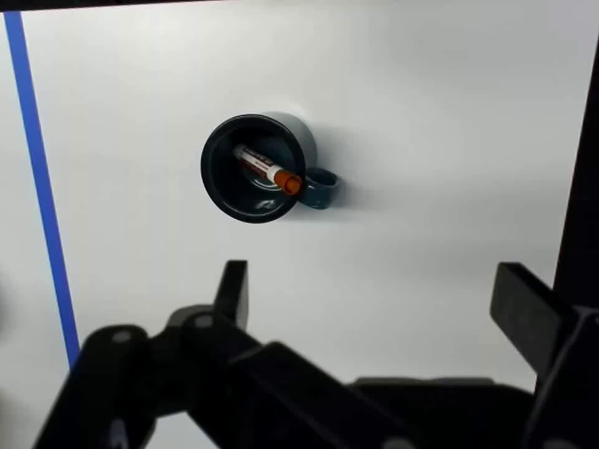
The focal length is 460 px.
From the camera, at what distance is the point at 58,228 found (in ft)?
1.97

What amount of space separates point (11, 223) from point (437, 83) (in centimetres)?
56.7

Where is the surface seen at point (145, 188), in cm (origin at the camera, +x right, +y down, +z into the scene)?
(-18.8, -4.5, 55.4)

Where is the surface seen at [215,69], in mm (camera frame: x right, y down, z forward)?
(-91, -167, 491)

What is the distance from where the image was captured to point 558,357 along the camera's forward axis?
97 mm

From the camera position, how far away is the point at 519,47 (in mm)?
433

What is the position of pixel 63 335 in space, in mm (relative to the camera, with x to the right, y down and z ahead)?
(-346, 163, 660)

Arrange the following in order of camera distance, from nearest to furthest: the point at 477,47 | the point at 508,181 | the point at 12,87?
the point at 477,47
the point at 508,181
the point at 12,87

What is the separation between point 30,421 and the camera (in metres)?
0.74

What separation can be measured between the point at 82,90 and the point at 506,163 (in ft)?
1.56

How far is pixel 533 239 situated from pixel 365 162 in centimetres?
19.3

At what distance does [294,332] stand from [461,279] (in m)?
0.21

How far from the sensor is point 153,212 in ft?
1.85

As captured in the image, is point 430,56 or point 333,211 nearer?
point 430,56

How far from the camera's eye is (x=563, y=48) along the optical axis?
42.8cm

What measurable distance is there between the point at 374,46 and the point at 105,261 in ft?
1.40

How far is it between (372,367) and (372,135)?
11.44 inches

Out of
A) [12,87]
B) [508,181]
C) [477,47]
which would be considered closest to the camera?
[477,47]

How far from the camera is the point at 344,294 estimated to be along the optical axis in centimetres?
55.1

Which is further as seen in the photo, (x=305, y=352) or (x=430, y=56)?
(x=305, y=352)

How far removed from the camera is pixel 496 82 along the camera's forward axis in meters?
0.45

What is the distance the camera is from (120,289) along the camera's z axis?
61.3 centimetres

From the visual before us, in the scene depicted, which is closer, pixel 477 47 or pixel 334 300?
pixel 477 47
